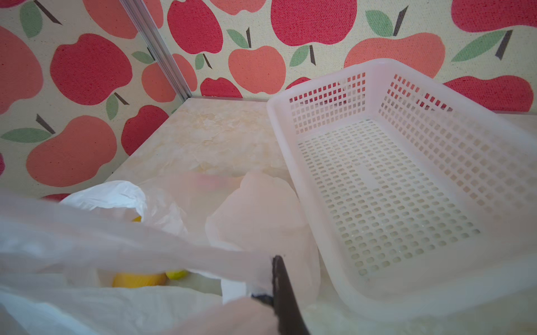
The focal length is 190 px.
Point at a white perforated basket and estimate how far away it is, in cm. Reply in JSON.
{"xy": [392, 189], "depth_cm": 31.1}
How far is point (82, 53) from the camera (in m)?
0.471
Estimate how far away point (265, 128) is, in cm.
49.3
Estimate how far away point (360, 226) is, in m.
0.286
